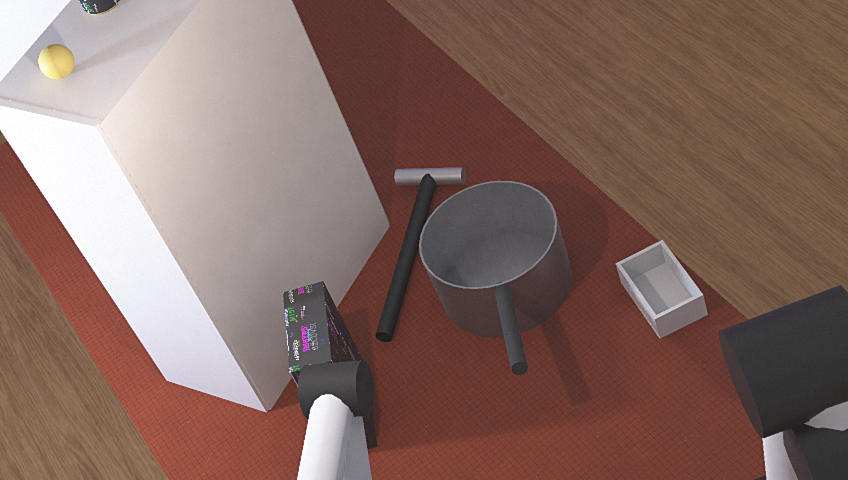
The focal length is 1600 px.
Question: The pot at (492, 253) — depth, in feet? Round it. Write numbers in words.
Answer: Eight feet

Question: How far is point (32, 196) to the ball at (56, 61), in feet? Round it. Write numbers in words.
Answer: Three feet

Question: Which of the tray at (661, 289) and the ball at (56, 61) is the camera farther from?
Answer: The tray

Question: How far is point (346, 97) from me, looking through this camera, in feet? Round it. Write numbers in words.
Answer: Nine feet

